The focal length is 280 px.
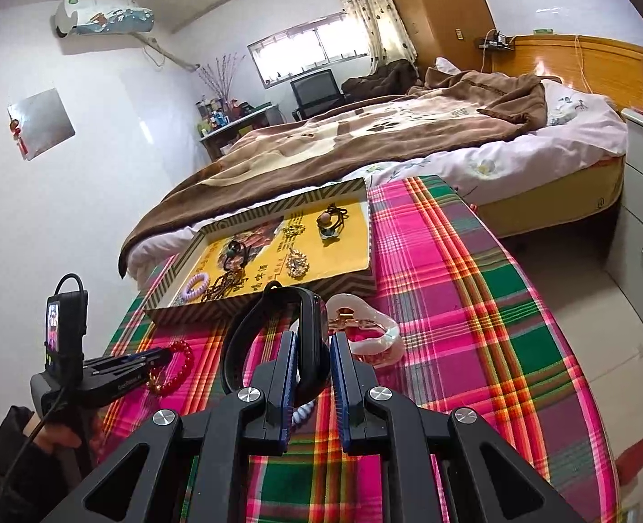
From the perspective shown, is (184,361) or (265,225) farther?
(265,225)

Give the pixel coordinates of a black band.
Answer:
[313,329]

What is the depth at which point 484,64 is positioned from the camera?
135.0 cm

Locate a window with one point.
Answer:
(308, 49)

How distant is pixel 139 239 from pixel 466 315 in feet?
3.116

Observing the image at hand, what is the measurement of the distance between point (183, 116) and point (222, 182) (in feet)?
6.026

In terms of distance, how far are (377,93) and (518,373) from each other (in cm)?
239.0

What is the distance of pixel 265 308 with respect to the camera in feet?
0.477

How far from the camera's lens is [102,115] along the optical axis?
4.013ft

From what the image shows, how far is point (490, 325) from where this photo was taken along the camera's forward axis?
0.192 metres

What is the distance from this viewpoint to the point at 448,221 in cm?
32.1

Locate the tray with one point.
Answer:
(313, 278)

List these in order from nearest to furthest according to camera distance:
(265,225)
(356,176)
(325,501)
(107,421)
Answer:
1. (325,501)
2. (107,421)
3. (265,225)
4. (356,176)

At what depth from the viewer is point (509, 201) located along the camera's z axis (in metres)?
0.575

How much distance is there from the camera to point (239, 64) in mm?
2258

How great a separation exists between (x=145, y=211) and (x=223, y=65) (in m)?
1.837

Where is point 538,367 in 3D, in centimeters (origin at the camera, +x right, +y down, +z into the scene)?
(16.0, 7.5, 14.6)

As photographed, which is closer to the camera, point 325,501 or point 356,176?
point 325,501

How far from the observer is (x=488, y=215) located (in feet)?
1.985

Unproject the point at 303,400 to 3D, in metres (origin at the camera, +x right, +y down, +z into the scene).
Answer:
(-0.007, 0.057, 0.105)
